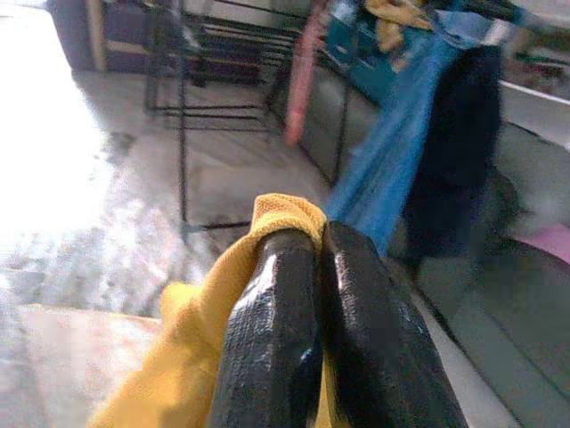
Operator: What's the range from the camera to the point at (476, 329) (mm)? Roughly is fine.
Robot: 955 mm
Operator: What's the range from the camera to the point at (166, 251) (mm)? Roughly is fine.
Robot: 1022 mm
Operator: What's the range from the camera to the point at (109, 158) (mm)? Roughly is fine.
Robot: 1272 mm
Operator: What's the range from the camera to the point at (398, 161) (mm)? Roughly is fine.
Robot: 665 mm
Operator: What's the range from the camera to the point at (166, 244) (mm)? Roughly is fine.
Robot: 1042 mm
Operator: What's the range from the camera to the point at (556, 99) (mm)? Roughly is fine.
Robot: 911 mm
